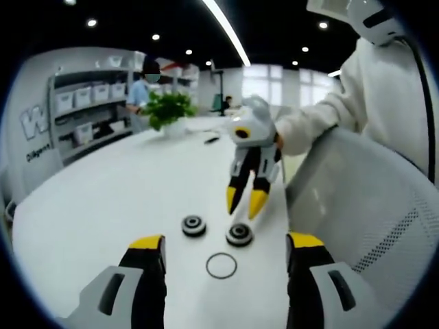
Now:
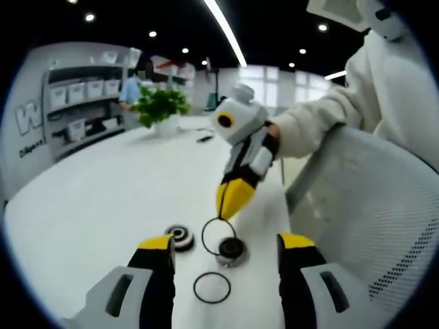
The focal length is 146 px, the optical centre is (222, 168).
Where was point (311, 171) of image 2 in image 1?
[309, 167]
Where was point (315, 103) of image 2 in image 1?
[312, 108]
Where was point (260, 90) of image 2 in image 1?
[265, 89]
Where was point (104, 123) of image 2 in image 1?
[111, 125]
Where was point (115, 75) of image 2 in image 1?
[120, 79]
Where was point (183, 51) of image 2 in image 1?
[187, 52]
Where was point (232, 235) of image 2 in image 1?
[238, 222]
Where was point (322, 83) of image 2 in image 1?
[325, 81]
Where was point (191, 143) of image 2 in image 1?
[199, 144]
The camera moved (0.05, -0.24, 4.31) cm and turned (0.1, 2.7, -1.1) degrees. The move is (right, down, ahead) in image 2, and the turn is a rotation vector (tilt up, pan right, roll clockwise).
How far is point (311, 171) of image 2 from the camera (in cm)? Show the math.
Same point in image 1: (309, 167)
Lens distortion: too large to triangulate
Depth ~ 26.9 cm
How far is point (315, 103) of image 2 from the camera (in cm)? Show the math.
Same point in image 1: (312, 108)
Lens distortion: too large to triangulate
Depth ~ 23.3 cm
